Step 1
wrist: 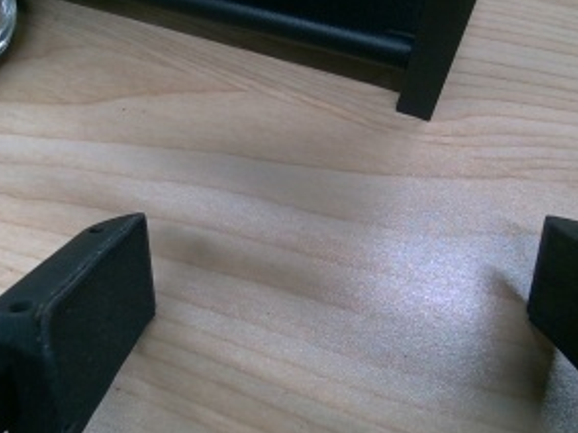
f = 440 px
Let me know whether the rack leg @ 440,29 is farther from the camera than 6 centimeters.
yes
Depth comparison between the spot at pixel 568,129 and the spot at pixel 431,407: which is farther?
the spot at pixel 568,129
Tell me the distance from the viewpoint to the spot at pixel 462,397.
12.5 centimeters
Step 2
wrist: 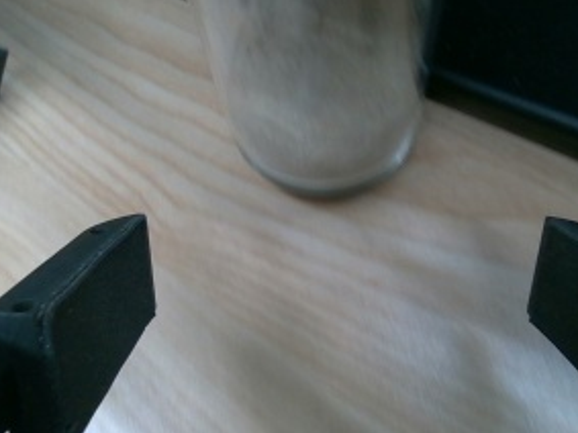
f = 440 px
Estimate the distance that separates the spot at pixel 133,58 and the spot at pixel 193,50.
2.4 centimeters
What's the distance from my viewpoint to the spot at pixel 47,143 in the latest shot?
15.6 centimeters
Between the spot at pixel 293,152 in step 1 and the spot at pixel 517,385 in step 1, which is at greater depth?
the spot at pixel 293,152 in step 1
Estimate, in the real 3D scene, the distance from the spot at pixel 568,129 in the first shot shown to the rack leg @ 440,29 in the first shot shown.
7.1 centimeters
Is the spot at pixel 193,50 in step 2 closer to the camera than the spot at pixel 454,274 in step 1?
no
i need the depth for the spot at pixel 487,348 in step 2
10.8 centimeters
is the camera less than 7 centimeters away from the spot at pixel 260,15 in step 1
no
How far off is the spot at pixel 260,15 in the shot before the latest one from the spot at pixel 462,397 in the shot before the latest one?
14.3 centimeters
